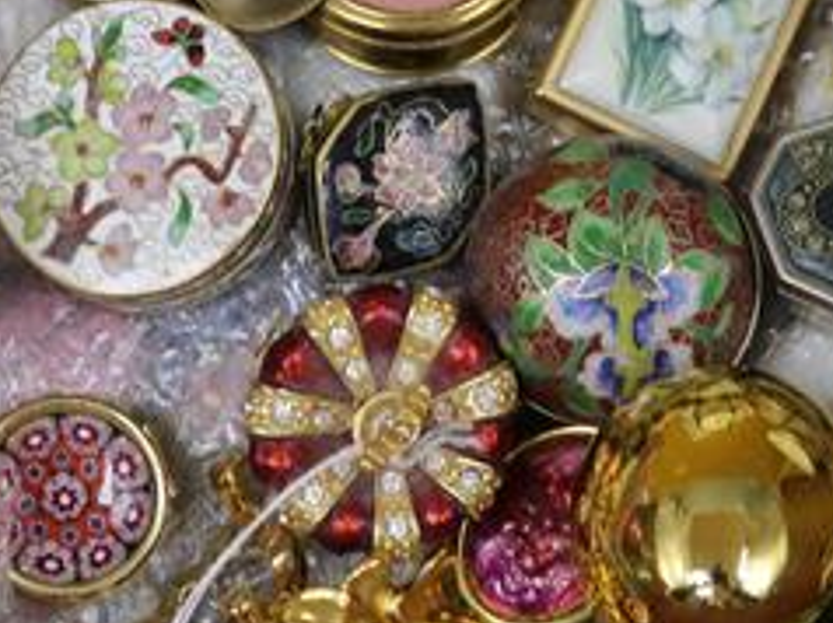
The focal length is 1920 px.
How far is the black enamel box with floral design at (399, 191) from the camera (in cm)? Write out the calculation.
Edges: (400, 85), (400, 274)
True span ~ 3.6 cm
Span in pixels = 274 - 85 = 189 px
Distance from the camera = focal length * true span / span in pixels = 1920 * 3.6 / 189 = 36.6 cm
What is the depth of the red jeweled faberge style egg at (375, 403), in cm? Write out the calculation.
Edges: (383, 283), (383, 556)
True span ~ 5.0 cm
Span in pixels = 556 - 283 = 273 px
Distance from the camera = focal length * true span / span in pixels = 1920 * 5.0 / 273 = 35.2 cm
